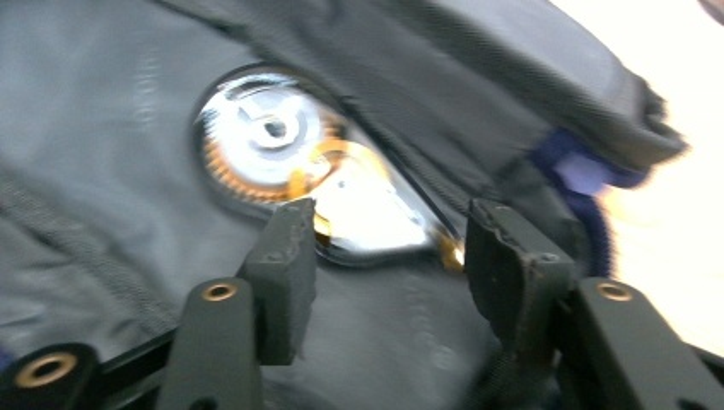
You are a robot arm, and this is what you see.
Depth estimate for the gold wheel located at x=275, y=139, please.
1) 18.5 cm
2) 39.3 cm
3) 27.0 cm
4) 12.7 cm
Answer:
4
What's the depth of the spot at pixel x=653, y=55 in this frame?
1) 18.6 cm
2) 11.9 cm
Answer:
1
how far away is the spot at pixel x=40, y=46 from the camera in this shot
1) 8.1 cm
2) 18.5 cm
3) 12.2 cm
Answer:
3
How far off is the spot at pixel x=393, y=28 from whoever took this picture?
1) 11.4 cm
2) 7.5 cm
3) 17.2 cm
Answer:
1
depth from camera for the spot at pixel x=535, y=130
1) 10.6 cm
2) 16.7 cm
Answer:
1
Given 20 cm, is the spot at pixel x=347, y=127 nearer the camera than that?
1) No
2) Yes
Answer:
2
